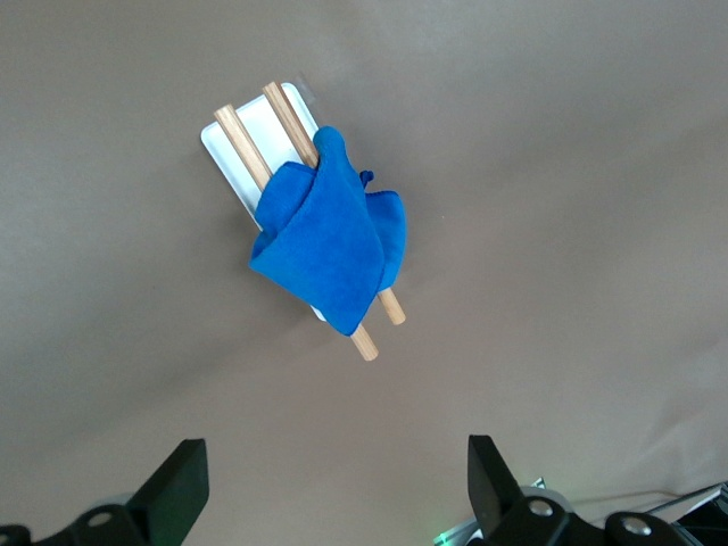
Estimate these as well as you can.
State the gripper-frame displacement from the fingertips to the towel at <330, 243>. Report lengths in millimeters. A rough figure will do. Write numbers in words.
left: nineteen millimetres, then up: seventy-two millimetres, then forward: one hundred ninety-five millimetres
